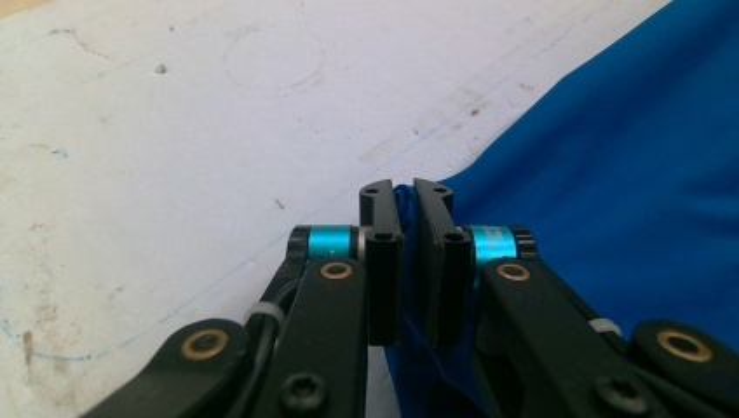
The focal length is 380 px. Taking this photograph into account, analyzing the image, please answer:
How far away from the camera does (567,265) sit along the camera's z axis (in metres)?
0.12

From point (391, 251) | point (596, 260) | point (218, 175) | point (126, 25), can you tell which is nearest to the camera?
point (391, 251)

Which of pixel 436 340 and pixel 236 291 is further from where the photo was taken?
pixel 236 291

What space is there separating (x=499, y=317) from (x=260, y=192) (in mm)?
105

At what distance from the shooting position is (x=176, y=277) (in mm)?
128

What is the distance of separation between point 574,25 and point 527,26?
2.7 centimetres

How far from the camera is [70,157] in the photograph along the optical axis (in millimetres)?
155

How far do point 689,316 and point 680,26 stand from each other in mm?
155

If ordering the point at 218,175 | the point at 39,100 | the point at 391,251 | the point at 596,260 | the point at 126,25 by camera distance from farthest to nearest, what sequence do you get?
1. the point at 126,25
2. the point at 39,100
3. the point at 218,175
4. the point at 596,260
5. the point at 391,251

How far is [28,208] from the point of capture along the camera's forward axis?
0.465 ft

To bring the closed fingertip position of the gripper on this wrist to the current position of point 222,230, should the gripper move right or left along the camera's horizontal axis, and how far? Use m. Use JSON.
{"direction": "left", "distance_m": 0.064}

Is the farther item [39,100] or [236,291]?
[39,100]

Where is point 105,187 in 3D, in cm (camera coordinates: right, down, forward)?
(-10.4, -0.9, 14.7)

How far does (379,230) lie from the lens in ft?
0.29

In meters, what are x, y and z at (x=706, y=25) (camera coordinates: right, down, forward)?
(0.167, -0.091, 0.187)

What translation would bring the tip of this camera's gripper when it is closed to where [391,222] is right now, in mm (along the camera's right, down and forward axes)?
(-5, 1, -20)

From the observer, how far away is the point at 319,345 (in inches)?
2.19

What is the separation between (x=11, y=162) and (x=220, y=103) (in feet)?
0.28

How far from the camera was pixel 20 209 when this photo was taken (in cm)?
14.1

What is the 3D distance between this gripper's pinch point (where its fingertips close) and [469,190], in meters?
0.04

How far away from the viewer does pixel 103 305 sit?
123 mm

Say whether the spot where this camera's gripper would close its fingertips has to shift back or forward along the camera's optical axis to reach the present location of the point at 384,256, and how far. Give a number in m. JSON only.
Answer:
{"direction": "back", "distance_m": 0.027}

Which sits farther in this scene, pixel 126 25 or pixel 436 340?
pixel 126 25

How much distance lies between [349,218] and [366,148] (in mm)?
34

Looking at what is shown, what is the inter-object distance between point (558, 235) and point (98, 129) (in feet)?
0.63

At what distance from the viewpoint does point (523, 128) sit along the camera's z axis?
0.520 feet

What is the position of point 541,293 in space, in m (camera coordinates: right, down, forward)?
(0.031, 0.015, 0.068)
